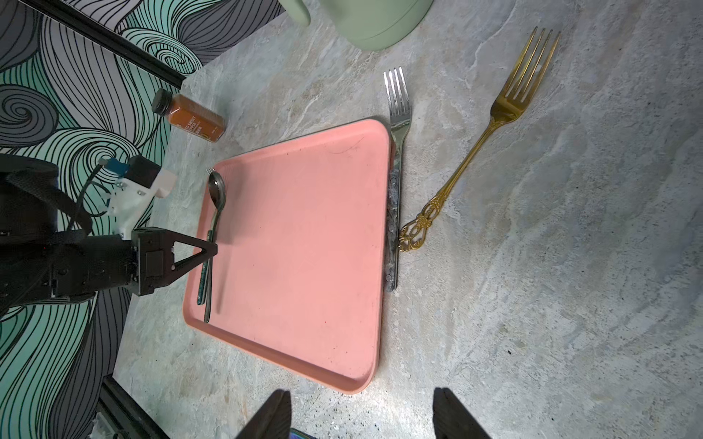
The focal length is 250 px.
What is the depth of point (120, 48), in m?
0.597
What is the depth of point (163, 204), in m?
0.575
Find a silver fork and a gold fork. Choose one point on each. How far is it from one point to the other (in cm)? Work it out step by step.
Silver fork: at (396, 90), depth ~ 26.3 cm
Gold fork: at (513, 99), depth ~ 20.5 cm
Difference in the image plane ~ 9.4 cm
Depth difference = 26.3 - 20.5 = 5.8 cm
Distance = sqrt(difference in the image plane**2 + depth difference**2) = sqrt(9.4**2 + 5.8**2) = 11.0 cm
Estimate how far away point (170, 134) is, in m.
0.694
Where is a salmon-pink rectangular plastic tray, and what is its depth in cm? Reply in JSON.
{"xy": [301, 229], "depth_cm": 30.7}
